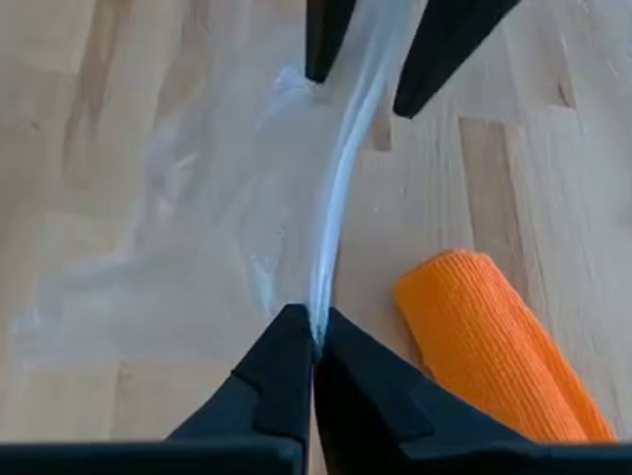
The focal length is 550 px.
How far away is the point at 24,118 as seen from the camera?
10.21 inches

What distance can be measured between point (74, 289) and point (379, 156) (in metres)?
0.176

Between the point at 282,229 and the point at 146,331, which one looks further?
the point at 282,229

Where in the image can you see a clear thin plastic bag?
(202, 250)

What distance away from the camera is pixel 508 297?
0.812 feet

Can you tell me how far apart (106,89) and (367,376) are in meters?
0.255

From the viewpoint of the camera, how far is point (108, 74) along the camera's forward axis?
28.3 cm

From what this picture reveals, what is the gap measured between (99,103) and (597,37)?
1.133 feet

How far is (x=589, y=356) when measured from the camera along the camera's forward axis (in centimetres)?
29.5

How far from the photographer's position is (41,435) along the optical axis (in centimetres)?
20.7

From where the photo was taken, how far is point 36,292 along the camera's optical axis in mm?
228

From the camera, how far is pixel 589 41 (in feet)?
1.313

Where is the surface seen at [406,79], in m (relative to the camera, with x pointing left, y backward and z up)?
(-0.028, -0.174, 0.050)

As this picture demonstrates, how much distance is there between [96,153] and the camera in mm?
263

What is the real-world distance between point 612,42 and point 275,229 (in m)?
0.299

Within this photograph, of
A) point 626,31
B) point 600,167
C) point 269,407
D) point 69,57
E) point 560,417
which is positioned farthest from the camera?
point 626,31

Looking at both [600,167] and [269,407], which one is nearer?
[269,407]

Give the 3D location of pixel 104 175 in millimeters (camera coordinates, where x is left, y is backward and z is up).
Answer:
(105, -260, 31)
